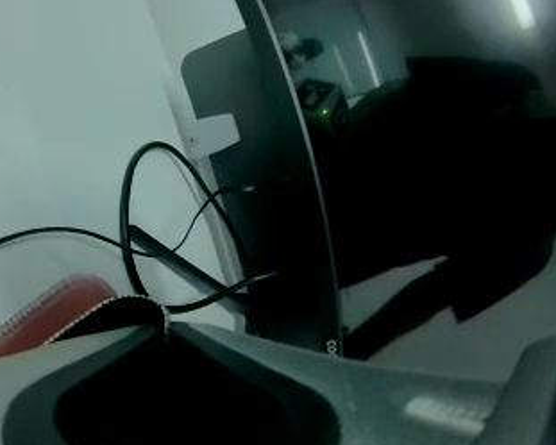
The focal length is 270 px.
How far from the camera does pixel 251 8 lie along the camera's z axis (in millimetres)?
155

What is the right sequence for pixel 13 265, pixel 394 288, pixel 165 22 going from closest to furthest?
pixel 13 265, pixel 394 288, pixel 165 22

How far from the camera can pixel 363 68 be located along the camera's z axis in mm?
174

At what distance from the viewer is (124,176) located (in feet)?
0.515

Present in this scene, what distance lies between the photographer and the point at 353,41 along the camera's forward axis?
0.168 metres

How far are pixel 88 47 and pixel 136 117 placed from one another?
0.067m

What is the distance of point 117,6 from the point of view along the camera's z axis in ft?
0.578

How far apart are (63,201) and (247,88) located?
21.8cm

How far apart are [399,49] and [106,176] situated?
0.692 ft

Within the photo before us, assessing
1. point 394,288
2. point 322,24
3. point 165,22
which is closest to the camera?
point 322,24

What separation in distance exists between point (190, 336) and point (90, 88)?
16.1 centimetres

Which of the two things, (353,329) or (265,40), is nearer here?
(265,40)

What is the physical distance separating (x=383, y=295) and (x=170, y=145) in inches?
8.69

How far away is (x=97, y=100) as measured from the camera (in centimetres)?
13.7

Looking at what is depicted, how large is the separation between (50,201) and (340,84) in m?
0.190

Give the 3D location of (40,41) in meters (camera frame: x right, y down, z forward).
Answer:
(-0.123, -0.103, 0.089)

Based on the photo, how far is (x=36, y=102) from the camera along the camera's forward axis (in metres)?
0.088

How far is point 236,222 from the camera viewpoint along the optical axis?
0.313 metres

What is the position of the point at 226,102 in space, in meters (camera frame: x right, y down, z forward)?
(-0.049, -0.127, 0.268)

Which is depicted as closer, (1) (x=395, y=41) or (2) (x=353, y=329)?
(1) (x=395, y=41)

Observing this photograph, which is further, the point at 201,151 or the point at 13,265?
the point at 201,151

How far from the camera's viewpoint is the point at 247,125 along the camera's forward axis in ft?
0.906

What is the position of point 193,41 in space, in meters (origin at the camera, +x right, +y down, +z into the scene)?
(-0.085, -0.215, 0.269)
